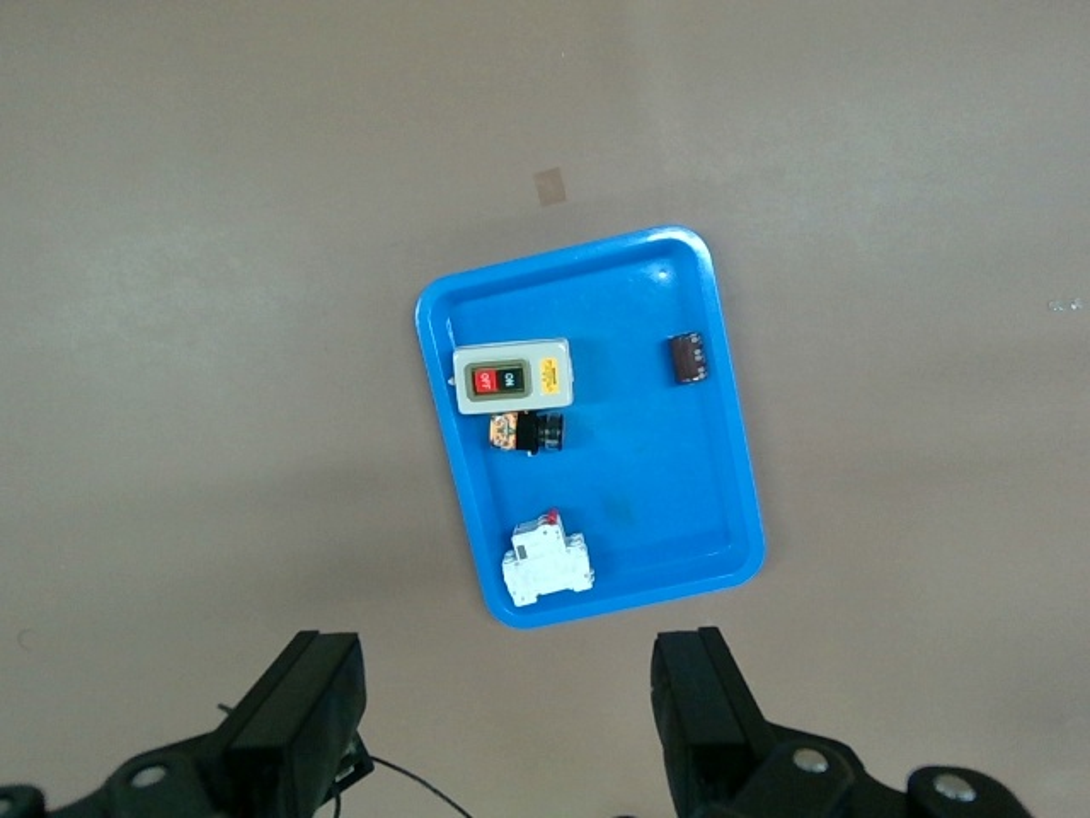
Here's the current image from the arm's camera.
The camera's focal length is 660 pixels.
The width across the blue tray works out to 0.26 m.
In this image, the depth of the blue tray is roughly 0.62 m.
